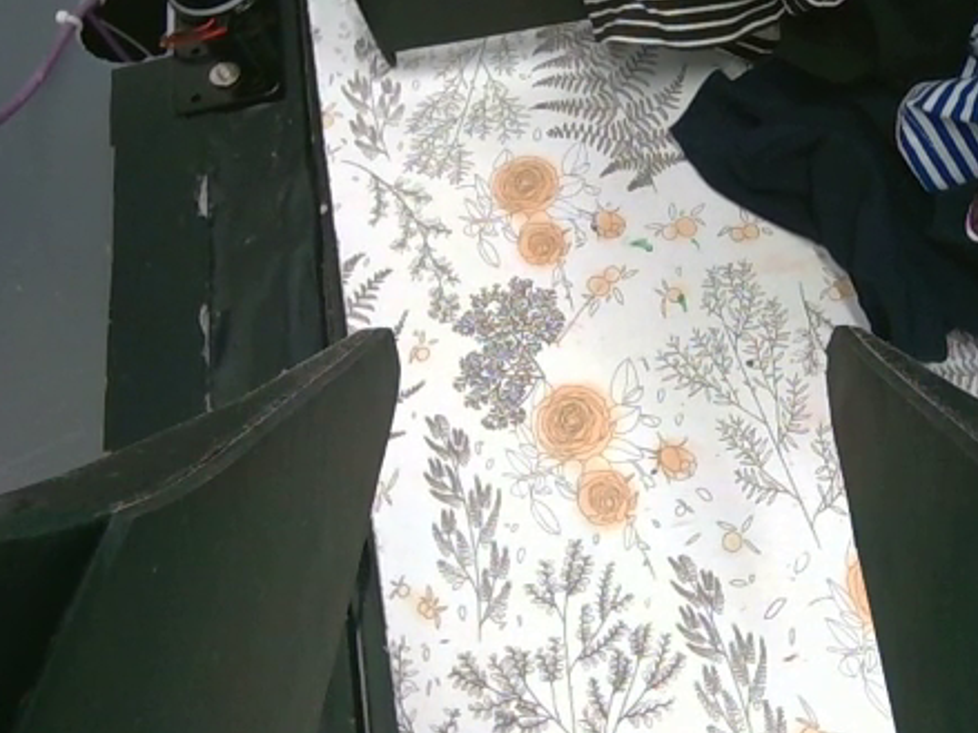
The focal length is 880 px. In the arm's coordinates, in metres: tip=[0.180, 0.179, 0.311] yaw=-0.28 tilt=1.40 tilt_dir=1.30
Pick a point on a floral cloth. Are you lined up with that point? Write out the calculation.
Floral cloth: pixel (620, 562)
Going straight down, the gripper lands at: (641, 600)
Error right in the image ≈ -0.010 m
Error up in the image ≈ 0.017 m
Image right, in the arm's axes = (cos(yaw), sin(yaw)) = (cos(-0.28), sin(-0.28)) = (0.961, -0.276)
Image up, in the arm's axes = (-sin(yaw), cos(yaw)) = (0.276, 0.961)
Move = error right * image right + error up * image up = -0.010 * (0.961, -0.276) + 0.017 * (0.276, 0.961) = (-0.005, 0.019) m
Target = tip + move = (0.180, 0.179) + (-0.005, 0.019) = (0.175, 0.198) m
Length of the move = sqrt((-0.005)^2 + 0.019^2) = 0.01965 m
Lined up (within 0.02 m)? 0.01965 < 0.02, so yes
